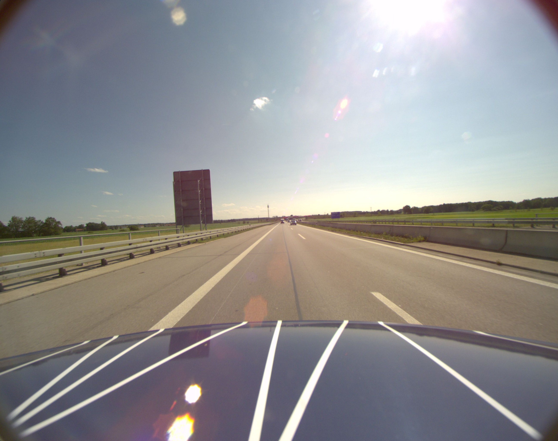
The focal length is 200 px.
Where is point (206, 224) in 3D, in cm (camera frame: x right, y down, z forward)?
(-760, 16, 2034)

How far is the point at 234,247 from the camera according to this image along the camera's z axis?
12600mm

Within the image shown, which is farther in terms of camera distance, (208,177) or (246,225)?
(246,225)

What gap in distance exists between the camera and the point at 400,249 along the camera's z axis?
971cm

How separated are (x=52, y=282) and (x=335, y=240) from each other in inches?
551

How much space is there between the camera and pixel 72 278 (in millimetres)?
6137

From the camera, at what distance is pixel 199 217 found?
2056 cm

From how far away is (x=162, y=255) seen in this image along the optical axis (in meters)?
9.91

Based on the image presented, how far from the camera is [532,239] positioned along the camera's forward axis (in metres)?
6.18

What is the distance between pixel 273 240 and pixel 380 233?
8595mm

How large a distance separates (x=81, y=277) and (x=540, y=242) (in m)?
14.3

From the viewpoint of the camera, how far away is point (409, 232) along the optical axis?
12214 millimetres

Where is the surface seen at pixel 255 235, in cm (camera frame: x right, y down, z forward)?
(-294, 146, 2319)

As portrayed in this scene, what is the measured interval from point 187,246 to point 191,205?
8312mm

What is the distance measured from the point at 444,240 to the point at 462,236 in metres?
1.00

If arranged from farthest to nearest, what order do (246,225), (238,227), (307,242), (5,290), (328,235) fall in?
1. (246,225)
2. (238,227)
3. (328,235)
4. (307,242)
5. (5,290)

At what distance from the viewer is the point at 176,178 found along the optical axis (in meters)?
20.4

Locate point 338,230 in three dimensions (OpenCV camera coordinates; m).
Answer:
(7.18, 1.01, 24.22)

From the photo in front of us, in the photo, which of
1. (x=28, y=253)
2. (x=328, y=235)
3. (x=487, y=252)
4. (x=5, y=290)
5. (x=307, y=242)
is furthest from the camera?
(x=28, y=253)

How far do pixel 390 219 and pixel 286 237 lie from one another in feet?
92.3

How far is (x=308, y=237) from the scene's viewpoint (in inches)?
699

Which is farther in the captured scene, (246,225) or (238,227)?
(246,225)

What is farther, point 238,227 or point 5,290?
point 238,227
